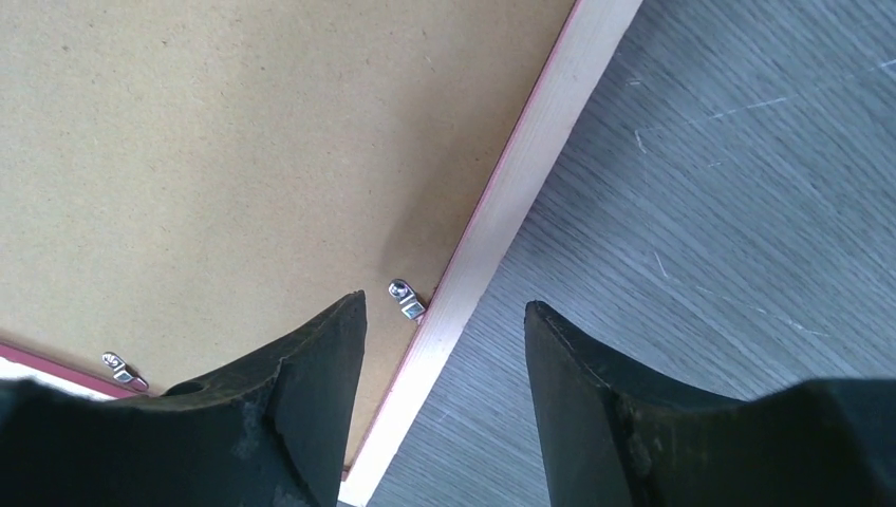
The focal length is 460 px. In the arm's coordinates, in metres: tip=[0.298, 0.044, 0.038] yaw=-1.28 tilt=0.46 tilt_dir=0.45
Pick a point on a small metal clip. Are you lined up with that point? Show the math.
Small metal clip: pixel (403, 293)
Going straight down, the gripper lands at: (444, 288)
Error right in the picture ≈ -0.017 m
Error up in the picture ≈ -0.007 m
Picture right, in the arm's axes = (cos(yaw), sin(yaw)) = (cos(-1.28), sin(-1.28)) = (0.287, -0.958)
Picture up, in the arm's axes = (-sin(yaw), cos(yaw)) = (0.958, 0.287)
Move = error right × picture right + error up × picture up = -0.017 × (0.287, -0.958) + (-0.007) × (0.958, 0.287) = (-0.012, 0.014) m
Goal = tip + move = (0.298, 0.044) + (-0.012, 0.014) = (0.286, 0.058) m
Length of the move = √((-0.012)² + 0.014²) = 0.018 m
Lined up (within 0.02 m)? 0.018 < 0.02, so yes
